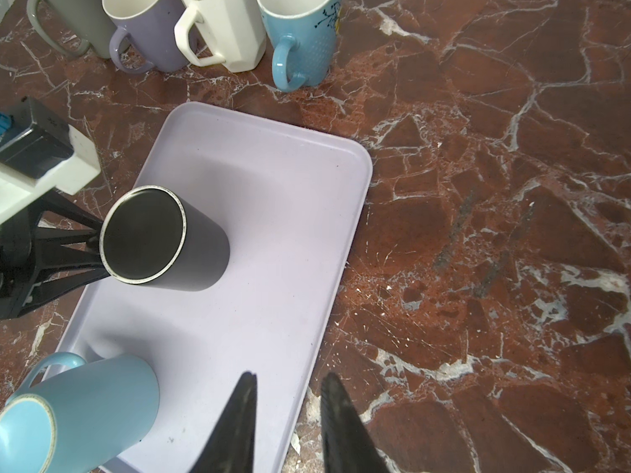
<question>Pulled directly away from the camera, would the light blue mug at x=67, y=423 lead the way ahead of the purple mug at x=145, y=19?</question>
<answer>no</answer>
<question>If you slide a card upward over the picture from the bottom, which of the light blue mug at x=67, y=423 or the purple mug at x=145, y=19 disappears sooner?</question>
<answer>the light blue mug</answer>
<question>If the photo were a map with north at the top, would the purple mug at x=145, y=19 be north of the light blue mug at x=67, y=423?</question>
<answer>yes</answer>
